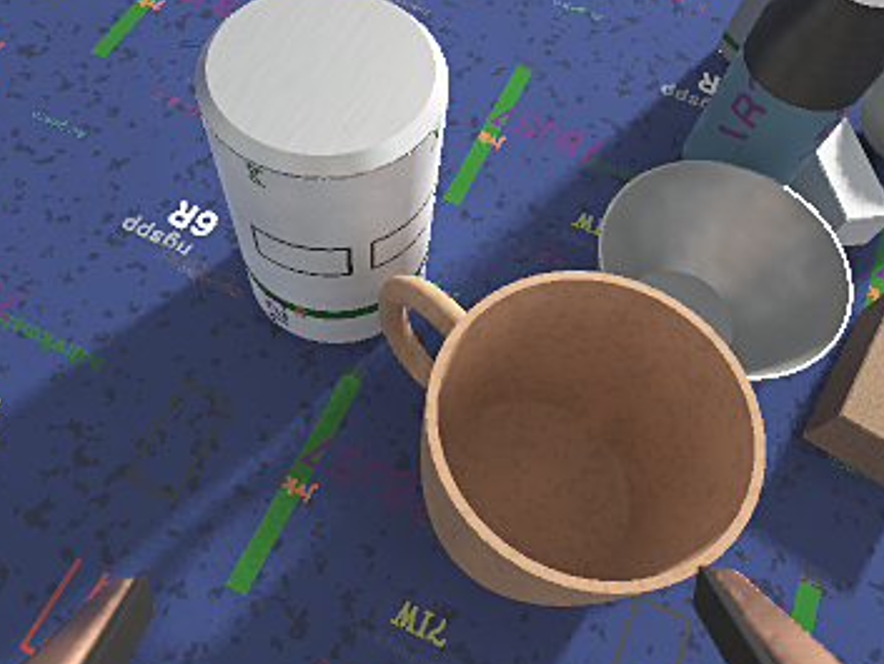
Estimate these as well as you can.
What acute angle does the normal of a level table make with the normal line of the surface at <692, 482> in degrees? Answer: 86
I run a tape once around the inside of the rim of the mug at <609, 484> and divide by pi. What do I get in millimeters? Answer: 88
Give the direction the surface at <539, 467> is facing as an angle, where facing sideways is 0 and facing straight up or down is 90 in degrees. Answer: 90
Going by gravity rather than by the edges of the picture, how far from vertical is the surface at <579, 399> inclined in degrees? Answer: 10
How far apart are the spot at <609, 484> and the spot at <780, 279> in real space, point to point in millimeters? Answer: 110
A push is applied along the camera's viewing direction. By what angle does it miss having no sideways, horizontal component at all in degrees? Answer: 28
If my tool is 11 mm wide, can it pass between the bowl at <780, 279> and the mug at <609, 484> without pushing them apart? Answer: No
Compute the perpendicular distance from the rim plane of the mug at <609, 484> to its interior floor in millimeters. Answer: 82
